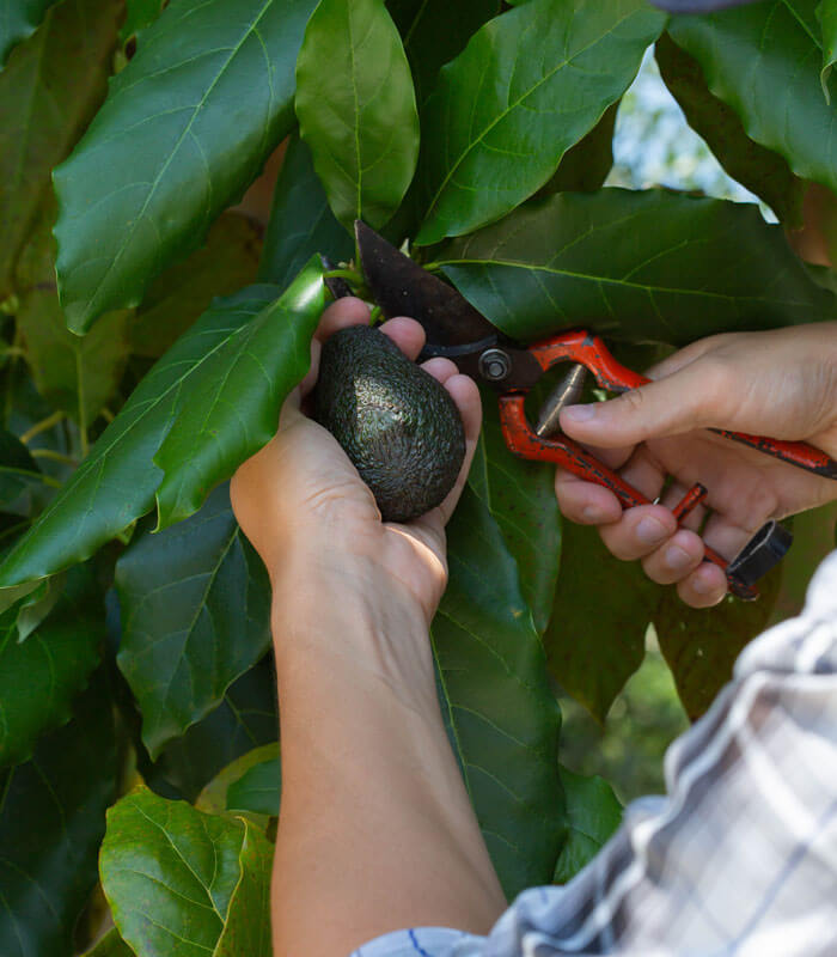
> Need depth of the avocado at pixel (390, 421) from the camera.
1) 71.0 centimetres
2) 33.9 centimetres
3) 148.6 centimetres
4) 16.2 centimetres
1) 71.0 centimetres
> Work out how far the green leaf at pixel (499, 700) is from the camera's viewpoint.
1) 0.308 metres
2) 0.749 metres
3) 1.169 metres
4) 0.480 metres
2) 0.749 metres
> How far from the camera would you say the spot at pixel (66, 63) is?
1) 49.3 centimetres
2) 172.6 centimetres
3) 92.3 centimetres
3) 92.3 centimetres
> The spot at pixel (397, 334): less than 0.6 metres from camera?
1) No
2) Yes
1) No
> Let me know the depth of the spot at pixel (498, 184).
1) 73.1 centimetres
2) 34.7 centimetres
1) 73.1 centimetres
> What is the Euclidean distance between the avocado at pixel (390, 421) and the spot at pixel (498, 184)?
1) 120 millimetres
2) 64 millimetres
1) 120 millimetres
